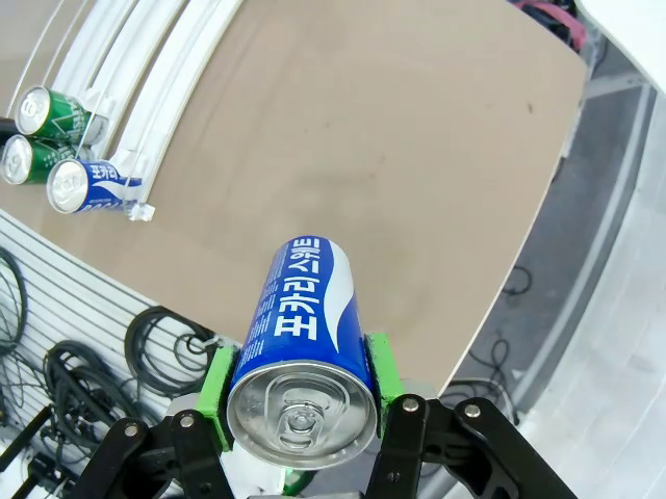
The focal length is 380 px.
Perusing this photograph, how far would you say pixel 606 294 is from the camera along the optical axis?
4.335 feet

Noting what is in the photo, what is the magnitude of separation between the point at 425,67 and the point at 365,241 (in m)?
0.240

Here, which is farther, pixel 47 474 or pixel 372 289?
pixel 47 474

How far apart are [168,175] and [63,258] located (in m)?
0.345

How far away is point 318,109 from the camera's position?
43.2 cm

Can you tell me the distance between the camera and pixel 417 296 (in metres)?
0.479

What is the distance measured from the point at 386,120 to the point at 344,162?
0.075 m

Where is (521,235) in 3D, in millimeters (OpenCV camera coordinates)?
(262, -31, 479)

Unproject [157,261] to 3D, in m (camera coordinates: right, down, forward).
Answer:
(-0.223, 0.005, 0.446)

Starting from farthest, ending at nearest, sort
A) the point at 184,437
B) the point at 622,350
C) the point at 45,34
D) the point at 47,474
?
the point at 622,350
the point at 47,474
the point at 45,34
the point at 184,437

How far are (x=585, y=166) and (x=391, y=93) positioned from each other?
1374 mm

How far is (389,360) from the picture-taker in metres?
0.125

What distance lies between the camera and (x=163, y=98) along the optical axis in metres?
0.406

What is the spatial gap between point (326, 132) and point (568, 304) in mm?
1481

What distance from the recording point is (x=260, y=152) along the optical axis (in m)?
0.435

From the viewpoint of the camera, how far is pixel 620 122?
1324mm

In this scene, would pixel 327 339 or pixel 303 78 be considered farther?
pixel 303 78

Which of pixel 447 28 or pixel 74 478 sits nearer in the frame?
pixel 447 28

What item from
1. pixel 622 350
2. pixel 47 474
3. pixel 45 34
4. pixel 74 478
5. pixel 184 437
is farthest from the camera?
pixel 622 350

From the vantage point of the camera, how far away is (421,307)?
0.482m

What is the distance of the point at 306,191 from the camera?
0.447 metres

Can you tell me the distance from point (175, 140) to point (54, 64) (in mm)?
252

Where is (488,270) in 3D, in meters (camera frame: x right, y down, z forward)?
(0.211, 0.018, 0.482)
